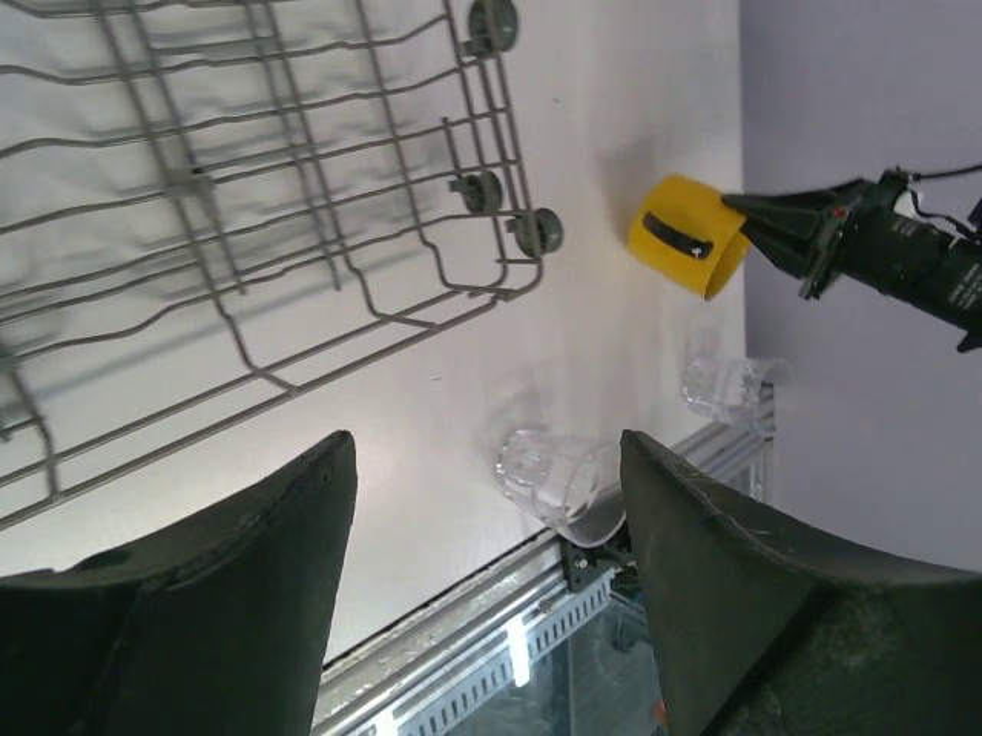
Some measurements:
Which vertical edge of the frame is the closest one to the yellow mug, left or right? right
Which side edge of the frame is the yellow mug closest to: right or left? right
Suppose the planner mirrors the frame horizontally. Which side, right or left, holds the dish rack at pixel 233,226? right
